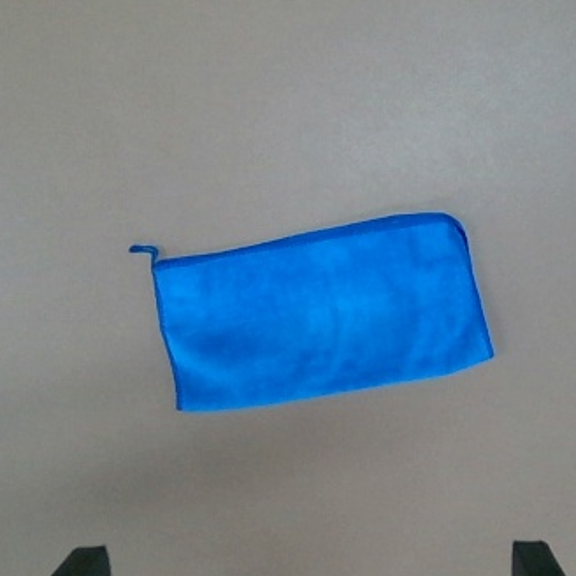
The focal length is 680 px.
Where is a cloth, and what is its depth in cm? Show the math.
Pixel: (371, 304)
Edges: (161, 330), (479, 292)
Size in pixels = √((479 − 161)² + (330 − 292)²) = 320 px
Real size ≈ 29.6 cm
Depth = focal length × real size / size in pixels = 680 × 29.6 / 320 = 62.9 cm
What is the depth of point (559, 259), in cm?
62.1
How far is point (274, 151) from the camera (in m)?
0.613
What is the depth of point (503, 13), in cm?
59.4
